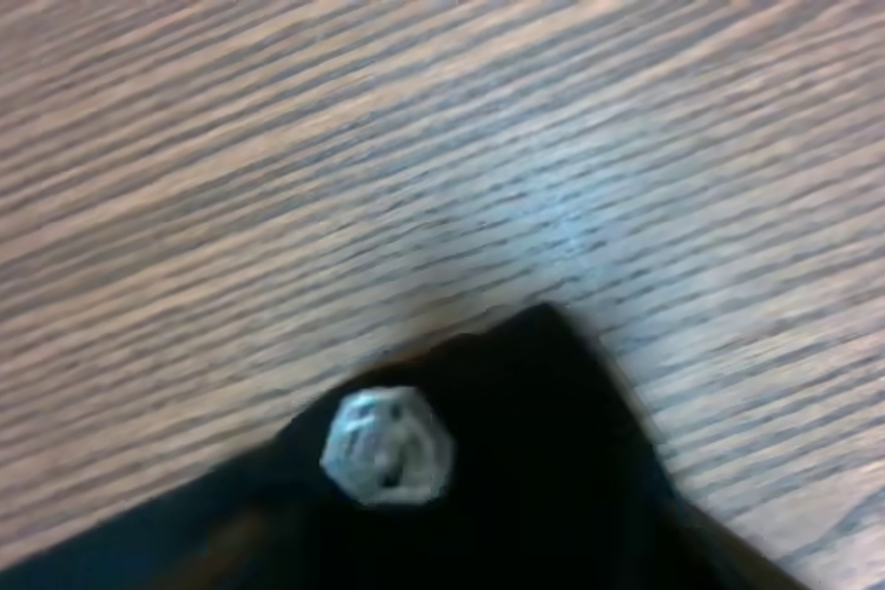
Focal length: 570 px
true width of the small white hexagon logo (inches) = 1
